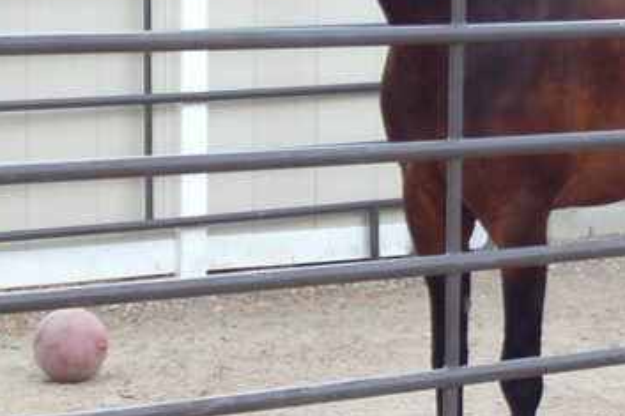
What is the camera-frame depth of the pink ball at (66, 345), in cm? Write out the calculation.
Edge pixels: (32, 345), (108, 345)
Physical size across the line of sight ≈ 26.9 cm
Size in pixels = 108 − 32 = 76 px
Focal length ≈ 1780 px
Depth = focal length × physical size ÷ size in pixels = 1780 × 26.9 ÷ 76 = 630.0 cm
